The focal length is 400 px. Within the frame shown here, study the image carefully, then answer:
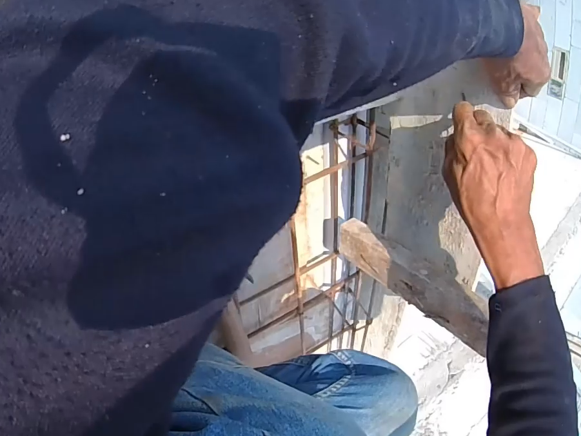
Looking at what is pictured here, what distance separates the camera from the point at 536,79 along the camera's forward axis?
276 millimetres

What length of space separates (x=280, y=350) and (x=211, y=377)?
2.037 feet

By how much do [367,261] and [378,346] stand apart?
0.401 meters

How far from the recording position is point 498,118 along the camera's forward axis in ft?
1.189

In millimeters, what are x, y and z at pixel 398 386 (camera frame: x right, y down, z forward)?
(121, 176, 386)

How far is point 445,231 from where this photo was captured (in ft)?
1.594

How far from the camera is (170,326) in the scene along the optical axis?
0.070 meters

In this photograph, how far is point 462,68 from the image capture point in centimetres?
37.6

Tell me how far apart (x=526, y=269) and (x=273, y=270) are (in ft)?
1.494

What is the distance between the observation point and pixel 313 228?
71.8 cm

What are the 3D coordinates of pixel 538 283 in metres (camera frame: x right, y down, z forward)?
(0.213, 0.051, 0.285)

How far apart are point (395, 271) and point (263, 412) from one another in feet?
1.318

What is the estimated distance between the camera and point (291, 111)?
0.345ft

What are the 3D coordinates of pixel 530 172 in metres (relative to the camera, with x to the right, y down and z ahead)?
(0.209, -0.041, 0.296)

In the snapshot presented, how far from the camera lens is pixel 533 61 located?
25.5 cm

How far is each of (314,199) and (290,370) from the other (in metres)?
0.314

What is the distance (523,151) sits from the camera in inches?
11.47
